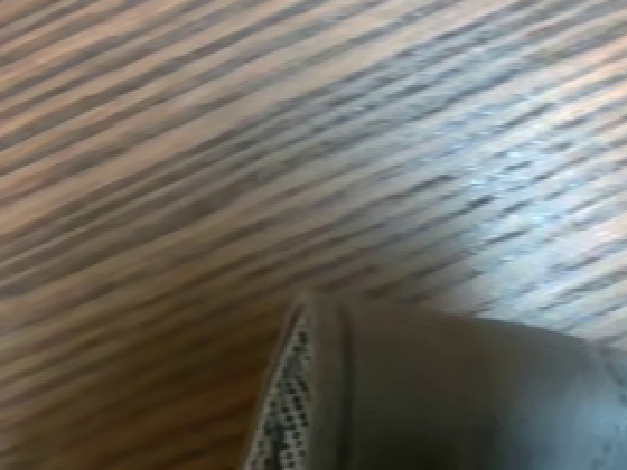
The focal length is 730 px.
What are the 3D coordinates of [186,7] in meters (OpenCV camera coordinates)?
(-0.019, -0.035, 0.119)

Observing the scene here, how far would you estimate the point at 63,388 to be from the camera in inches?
4.61

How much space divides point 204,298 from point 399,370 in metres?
0.034

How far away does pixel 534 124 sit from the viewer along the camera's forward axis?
0.113 meters

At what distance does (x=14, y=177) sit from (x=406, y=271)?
2.46 inches

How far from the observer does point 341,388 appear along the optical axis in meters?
0.098

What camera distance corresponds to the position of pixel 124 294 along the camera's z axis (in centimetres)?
11.7

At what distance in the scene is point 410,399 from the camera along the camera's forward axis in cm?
9.9

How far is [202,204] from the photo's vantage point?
117 millimetres

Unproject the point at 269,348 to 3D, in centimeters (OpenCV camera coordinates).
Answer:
(-0.7, 1.8, 11.4)

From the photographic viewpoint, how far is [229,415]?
114 mm

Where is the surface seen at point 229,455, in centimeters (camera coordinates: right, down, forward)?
(-1.3, 3.5, 11.4)

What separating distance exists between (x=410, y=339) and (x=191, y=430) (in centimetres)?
3.8

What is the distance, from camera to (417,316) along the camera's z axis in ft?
0.355

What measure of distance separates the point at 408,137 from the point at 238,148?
0.087ft

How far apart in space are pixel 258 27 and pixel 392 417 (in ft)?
0.208

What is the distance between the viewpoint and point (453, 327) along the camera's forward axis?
0.107 metres
